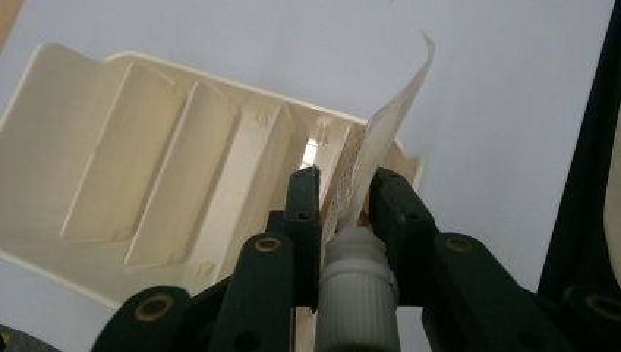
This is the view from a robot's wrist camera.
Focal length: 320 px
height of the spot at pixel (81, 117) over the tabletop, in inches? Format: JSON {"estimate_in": 2.2}
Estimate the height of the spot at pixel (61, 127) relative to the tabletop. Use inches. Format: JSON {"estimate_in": 2.5}
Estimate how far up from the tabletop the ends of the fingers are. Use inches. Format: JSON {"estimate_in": 5.3}
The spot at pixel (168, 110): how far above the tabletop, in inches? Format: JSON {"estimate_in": 0.7}
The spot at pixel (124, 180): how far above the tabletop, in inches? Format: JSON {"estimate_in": 1.2}
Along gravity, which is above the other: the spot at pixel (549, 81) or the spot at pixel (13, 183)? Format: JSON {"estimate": "spot at pixel (13, 183)"}
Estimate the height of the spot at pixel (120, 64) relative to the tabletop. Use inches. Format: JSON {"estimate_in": 2.0}
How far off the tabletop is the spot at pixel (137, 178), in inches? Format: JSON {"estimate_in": 0.8}
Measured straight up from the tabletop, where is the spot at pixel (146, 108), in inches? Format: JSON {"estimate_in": 1.5}
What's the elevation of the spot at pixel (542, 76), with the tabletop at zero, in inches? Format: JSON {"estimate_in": 0.0}
